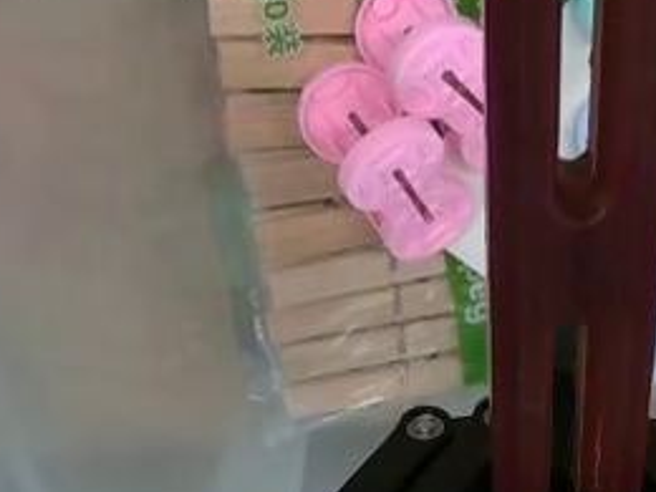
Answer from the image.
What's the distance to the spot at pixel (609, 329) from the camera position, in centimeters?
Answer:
11 cm.
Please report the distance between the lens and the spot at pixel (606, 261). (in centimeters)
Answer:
11 cm.
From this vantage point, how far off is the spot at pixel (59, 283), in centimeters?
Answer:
35 cm.
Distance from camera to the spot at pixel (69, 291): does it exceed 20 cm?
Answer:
Yes.
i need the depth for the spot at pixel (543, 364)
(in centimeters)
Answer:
12 cm.
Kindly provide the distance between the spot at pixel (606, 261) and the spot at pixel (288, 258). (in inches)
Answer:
8 in.
